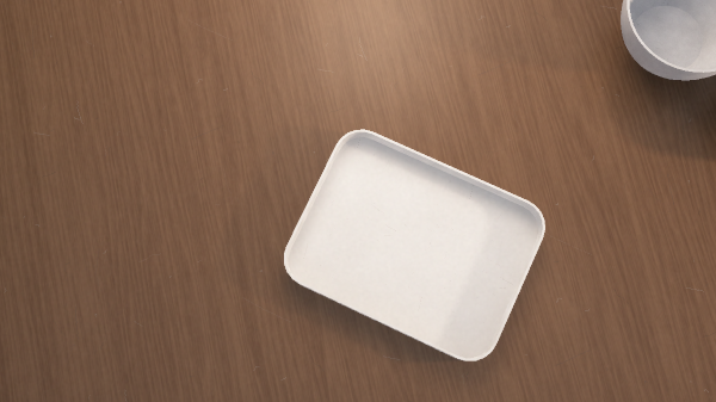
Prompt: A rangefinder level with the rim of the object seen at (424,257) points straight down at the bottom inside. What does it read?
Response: 1.6 cm.

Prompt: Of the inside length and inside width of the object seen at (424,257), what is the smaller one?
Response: 14.8 cm.

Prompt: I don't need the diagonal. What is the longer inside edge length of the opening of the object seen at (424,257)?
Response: 19.7 cm.

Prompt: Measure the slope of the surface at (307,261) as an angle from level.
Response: 0 degrees.

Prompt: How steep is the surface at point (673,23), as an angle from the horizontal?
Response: 0 degrees.

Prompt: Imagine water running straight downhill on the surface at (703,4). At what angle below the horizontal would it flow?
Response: 55 degrees.

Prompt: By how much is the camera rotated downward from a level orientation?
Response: 77 degrees.

